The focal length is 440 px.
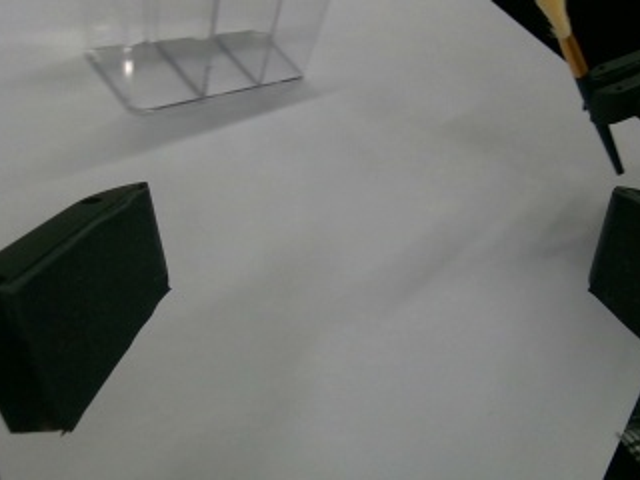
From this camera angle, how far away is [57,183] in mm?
209

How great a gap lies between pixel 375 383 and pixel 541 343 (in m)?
0.110

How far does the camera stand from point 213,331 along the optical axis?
18.8 centimetres

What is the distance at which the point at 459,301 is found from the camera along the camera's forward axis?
238 mm

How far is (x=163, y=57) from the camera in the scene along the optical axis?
0.228 meters

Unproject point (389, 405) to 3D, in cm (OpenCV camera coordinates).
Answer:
(3.1, 7.3, 19.1)

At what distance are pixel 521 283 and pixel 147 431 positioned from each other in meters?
0.216

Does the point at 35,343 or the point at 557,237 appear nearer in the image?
the point at 35,343

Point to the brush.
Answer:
[563,35]

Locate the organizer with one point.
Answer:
(193, 63)

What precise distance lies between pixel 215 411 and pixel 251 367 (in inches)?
0.87

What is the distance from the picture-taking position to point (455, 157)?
12.53 inches

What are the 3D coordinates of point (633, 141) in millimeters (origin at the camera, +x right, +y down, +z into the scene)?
(332, -105, 433)

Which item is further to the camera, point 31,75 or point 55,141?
point 31,75

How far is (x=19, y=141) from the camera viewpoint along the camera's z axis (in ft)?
0.705

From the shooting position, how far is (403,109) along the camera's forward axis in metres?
0.334

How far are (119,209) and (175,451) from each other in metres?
0.114

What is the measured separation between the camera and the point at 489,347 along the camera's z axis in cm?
22.5

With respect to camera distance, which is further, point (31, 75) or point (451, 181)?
point (451, 181)
